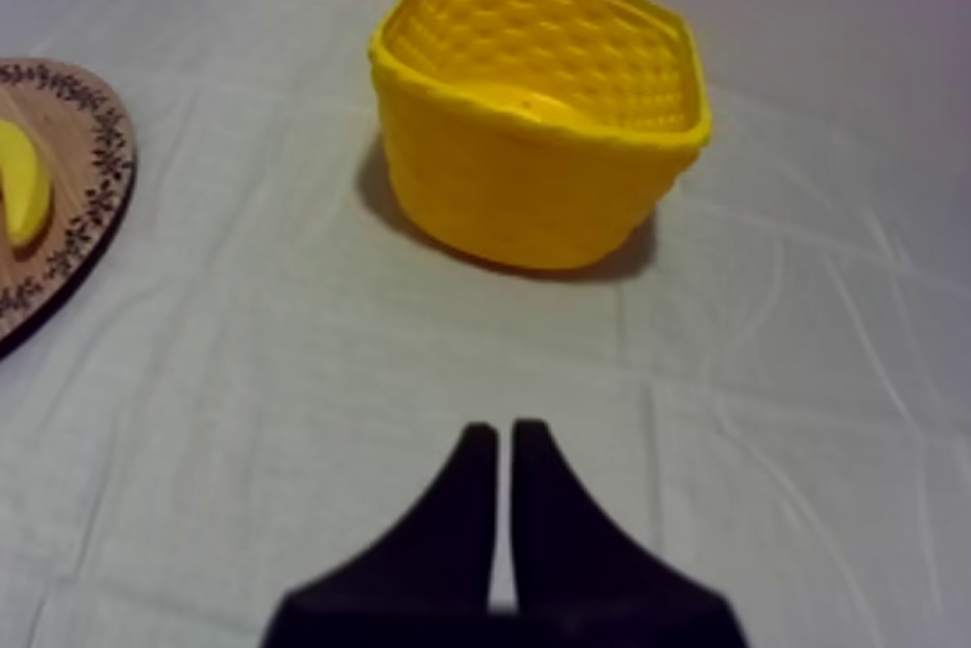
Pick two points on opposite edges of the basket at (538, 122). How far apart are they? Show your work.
Actual size ≈ 16.6 cm
Edges: (381, 124), (711, 124)
Apparent size = 711 - 381 = 330 px
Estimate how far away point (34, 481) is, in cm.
22.4
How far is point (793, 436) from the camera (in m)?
0.350
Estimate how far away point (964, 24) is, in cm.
54.0
